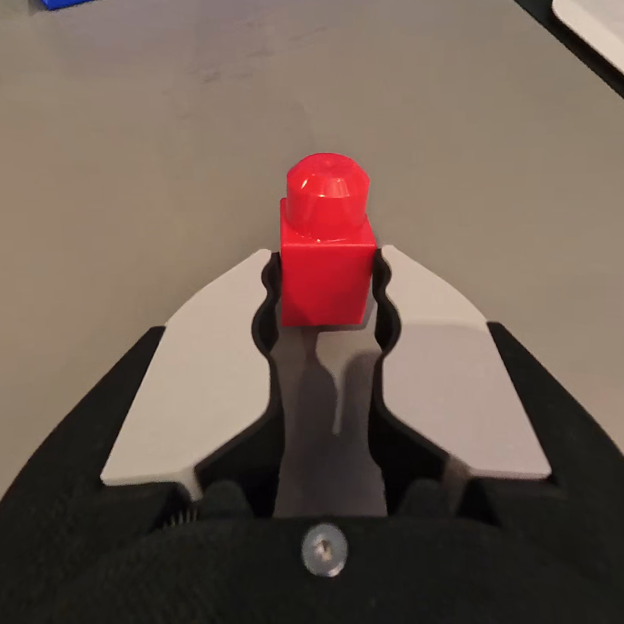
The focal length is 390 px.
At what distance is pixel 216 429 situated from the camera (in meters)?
0.07

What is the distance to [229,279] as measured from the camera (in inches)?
4.41

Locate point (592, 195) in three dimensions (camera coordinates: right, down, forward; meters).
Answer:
(0.140, -0.059, 0.184)

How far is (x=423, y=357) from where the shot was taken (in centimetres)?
8.5

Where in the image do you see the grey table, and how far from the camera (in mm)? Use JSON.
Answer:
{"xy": [116, 187], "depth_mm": 213}

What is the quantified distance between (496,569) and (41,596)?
57 millimetres

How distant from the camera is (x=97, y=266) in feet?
0.64

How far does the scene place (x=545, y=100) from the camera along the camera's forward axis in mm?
211

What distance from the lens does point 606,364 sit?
0.15 meters

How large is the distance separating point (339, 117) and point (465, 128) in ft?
0.24

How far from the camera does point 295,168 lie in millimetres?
123

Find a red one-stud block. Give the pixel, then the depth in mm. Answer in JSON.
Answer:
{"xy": [324, 263], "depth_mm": 130}

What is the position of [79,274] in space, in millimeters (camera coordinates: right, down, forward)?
(-110, -20, 193)

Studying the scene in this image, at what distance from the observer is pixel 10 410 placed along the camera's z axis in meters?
0.17

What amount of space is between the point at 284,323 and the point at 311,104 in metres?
0.15
